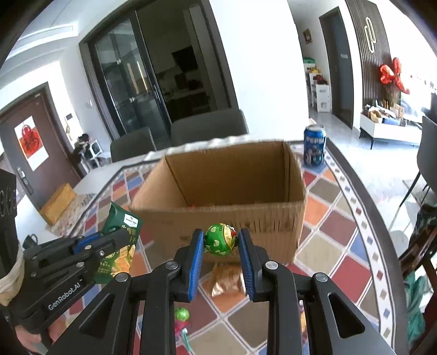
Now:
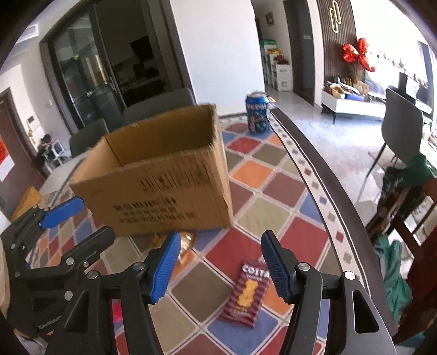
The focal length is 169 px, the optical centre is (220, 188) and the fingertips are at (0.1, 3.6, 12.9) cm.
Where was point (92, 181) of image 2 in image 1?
[162, 212]
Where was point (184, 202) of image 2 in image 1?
[261, 242]
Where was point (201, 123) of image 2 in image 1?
[273, 160]
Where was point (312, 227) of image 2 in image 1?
[359, 266]
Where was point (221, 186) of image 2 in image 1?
[300, 232]
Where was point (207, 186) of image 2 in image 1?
[288, 233]
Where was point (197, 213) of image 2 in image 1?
[268, 252]
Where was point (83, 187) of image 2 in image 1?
[147, 215]
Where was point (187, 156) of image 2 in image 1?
[282, 208]
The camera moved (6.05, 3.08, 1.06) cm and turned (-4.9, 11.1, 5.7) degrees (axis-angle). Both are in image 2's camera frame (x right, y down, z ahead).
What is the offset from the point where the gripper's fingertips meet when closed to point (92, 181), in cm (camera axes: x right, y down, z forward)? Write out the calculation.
In image 1: (162, 212)
Lens distortion: too large to triangulate
Depth ≈ 17.0 cm
Right of the camera ≈ -16.5 cm
Down from the camera ≈ -0.9 cm
From the fingertips = (right, down, depth) - fingertips = (-16.5, -0.9, 17.0) - (0.1, 3.6, 12.9) = (-16.6, -4.5, 4.1) cm
Between the fingers? no
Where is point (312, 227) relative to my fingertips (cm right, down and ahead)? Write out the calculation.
In image 1: (359, 266)
Lens distortion: too large to triangulate
Depth ≈ 23.1 cm
Right of the camera ≈ 14.3 cm
Down from the camera ≈ 6.2 cm
From the fingertips = (right, down, depth) - fingertips = (14.3, 6.2, 23.1) - (0.1, 3.6, 12.9) = (14.2, 2.6, 10.2) cm
Between the fingers? no
